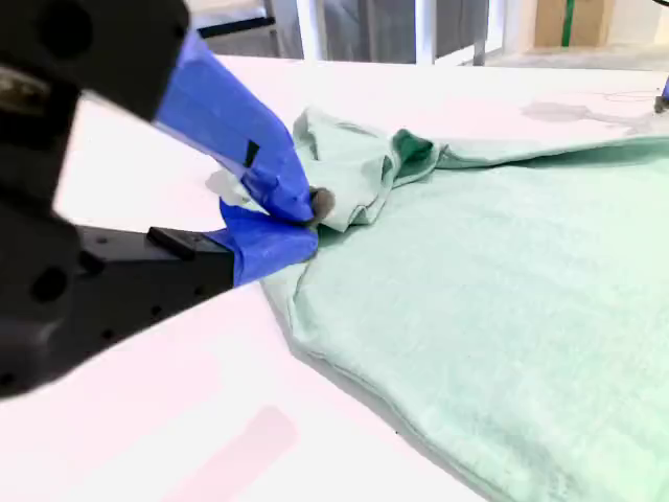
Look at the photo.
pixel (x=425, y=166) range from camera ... 0.155 m
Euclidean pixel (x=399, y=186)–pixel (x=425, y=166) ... 0.013 m
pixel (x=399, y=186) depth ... 0.152 m
